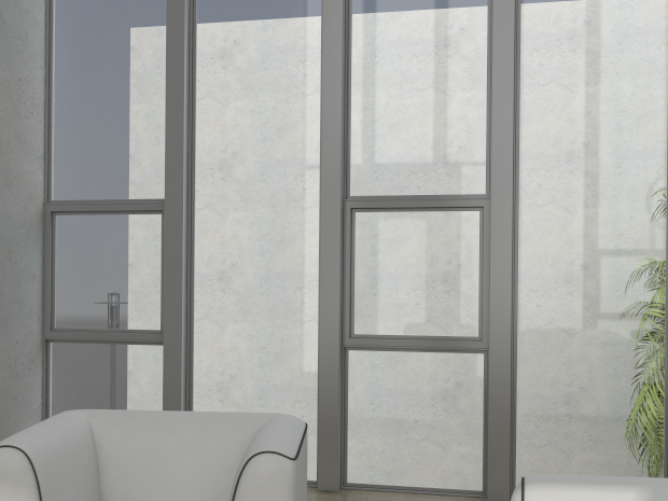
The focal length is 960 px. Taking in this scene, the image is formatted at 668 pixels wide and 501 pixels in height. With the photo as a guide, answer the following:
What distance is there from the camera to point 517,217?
5.18 metres

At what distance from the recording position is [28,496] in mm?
2384

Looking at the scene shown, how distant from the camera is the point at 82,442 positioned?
9.15 feet

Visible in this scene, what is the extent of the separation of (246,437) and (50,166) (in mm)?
3323

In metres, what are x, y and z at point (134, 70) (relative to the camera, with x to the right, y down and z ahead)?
(-1.18, -1.06, 5.64)

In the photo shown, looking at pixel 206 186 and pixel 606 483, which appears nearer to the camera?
pixel 606 483

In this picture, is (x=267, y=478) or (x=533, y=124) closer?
(x=267, y=478)

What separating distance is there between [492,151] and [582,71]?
24.8 inches

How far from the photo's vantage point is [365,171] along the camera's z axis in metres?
5.35

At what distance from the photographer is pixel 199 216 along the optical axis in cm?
552

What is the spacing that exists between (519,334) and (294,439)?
2759 mm

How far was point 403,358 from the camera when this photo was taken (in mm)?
5265

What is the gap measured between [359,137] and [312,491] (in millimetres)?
1973

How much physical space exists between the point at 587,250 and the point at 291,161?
1684 millimetres

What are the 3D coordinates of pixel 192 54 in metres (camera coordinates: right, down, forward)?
(-0.82, -1.14, 5.56)

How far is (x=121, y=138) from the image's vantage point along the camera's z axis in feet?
18.5

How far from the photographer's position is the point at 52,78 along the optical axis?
5733 mm

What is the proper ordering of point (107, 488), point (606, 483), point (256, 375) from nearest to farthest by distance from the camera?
1. point (606, 483)
2. point (107, 488)
3. point (256, 375)

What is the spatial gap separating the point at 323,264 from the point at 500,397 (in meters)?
1.18

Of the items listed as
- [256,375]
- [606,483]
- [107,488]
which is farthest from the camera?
[256,375]

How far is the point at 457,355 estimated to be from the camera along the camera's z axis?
5.21 metres

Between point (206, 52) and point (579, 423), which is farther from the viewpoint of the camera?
point (206, 52)

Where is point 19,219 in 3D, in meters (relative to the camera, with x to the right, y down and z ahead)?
(-1.80, -0.18, 5.39)
